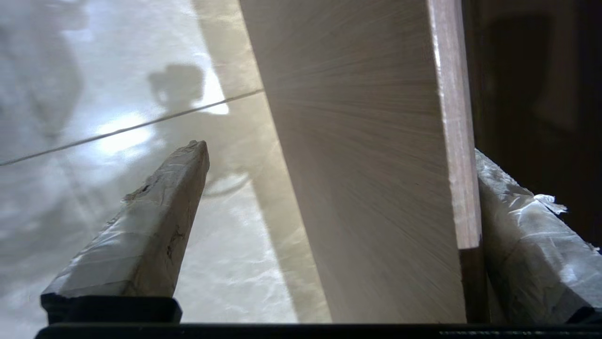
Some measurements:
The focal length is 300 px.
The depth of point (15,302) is forty-seven centimetres.
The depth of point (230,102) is forty-nine centimetres.
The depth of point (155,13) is forty-four centimetres.
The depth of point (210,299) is fifty-five centimetres.
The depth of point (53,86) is forty-three centimetres.
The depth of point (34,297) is forty-eight centimetres.
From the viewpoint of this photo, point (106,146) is forty-six centimetres away.
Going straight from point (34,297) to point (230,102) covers forty-three centimetres.
